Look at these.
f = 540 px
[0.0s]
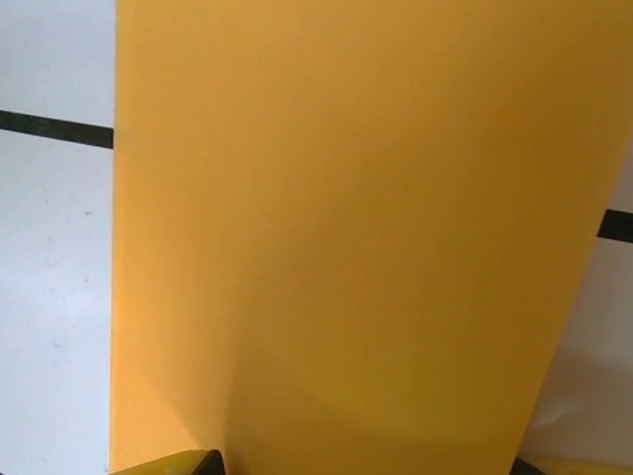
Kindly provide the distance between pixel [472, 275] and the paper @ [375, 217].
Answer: 1.5 centimeters
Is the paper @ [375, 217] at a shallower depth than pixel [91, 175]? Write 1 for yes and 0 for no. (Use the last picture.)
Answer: 1
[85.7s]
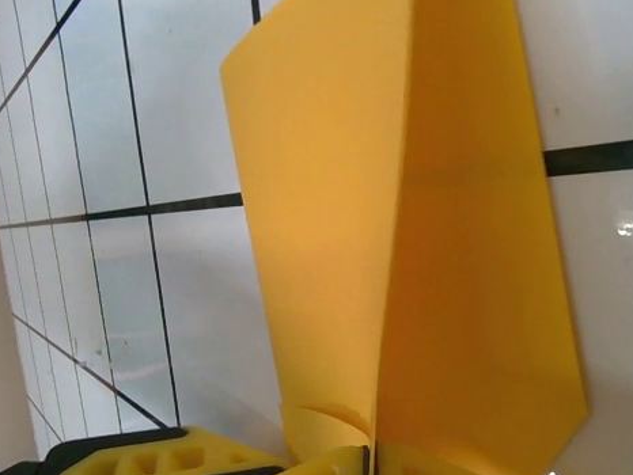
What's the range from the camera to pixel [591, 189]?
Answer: 7.6 centimeters
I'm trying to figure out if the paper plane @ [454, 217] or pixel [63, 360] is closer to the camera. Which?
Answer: the paper plane @ [454, 217]
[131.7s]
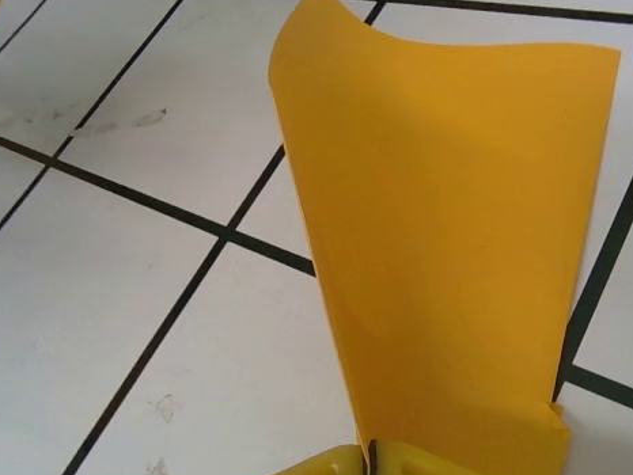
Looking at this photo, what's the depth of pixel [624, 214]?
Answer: 11.8 centimeters
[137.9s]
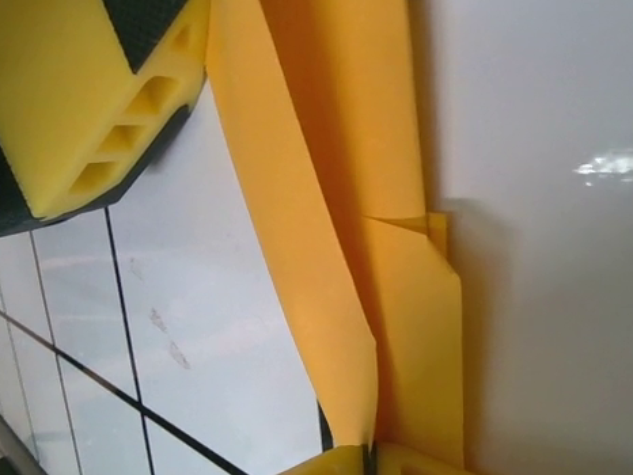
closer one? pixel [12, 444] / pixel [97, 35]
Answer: pixel [97, 35]
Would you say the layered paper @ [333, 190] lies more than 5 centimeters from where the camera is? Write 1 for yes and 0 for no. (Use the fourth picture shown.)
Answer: 1
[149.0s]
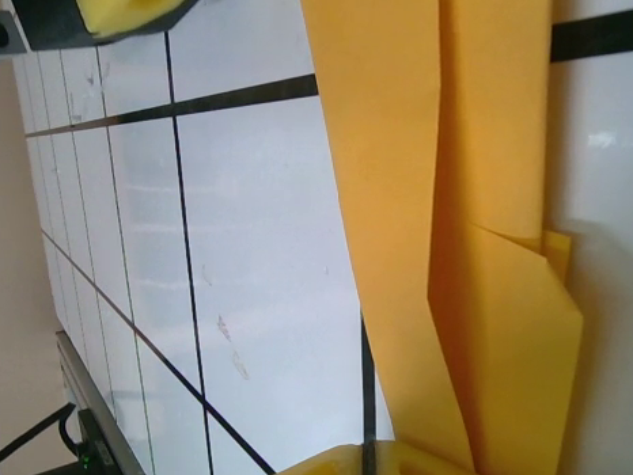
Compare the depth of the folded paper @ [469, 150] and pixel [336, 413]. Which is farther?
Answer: pixel [336, 413]
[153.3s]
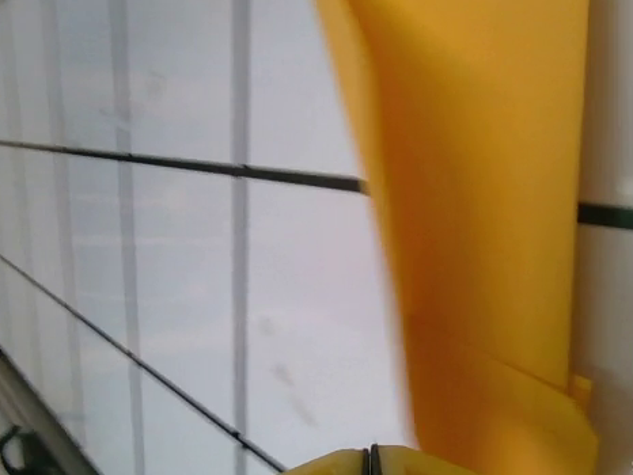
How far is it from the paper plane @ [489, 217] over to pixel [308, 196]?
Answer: 6.5 centimeters
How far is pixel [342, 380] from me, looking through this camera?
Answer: 15.5 centimeters
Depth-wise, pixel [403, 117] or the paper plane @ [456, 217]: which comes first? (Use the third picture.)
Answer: the paper plane @ [456, 217]
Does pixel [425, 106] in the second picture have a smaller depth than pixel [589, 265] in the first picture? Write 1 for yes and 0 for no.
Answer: 0
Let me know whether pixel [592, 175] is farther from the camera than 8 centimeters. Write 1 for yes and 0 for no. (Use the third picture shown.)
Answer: 1
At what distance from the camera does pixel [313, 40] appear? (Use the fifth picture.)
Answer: 8.9 centimeters
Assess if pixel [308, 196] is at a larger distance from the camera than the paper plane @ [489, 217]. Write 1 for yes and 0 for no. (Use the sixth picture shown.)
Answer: 1
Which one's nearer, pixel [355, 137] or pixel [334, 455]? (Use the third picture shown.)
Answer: pixel [334, 455]
